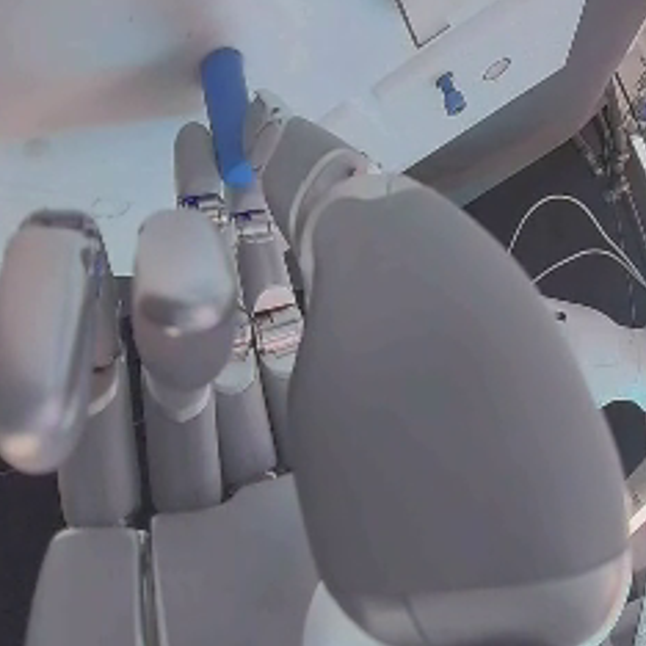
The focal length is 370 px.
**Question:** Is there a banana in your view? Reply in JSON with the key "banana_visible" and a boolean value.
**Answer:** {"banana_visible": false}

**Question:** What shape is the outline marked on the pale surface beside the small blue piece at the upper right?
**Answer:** An oval

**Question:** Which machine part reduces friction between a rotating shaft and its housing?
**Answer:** A bearing

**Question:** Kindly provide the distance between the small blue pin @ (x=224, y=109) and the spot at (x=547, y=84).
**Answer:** 337 mm

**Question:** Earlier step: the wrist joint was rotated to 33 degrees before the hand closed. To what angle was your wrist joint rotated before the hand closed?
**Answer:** My wrist joint was rotated to 33 degrees.

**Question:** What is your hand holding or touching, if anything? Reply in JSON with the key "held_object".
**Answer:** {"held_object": "blue cylindrical peg"}

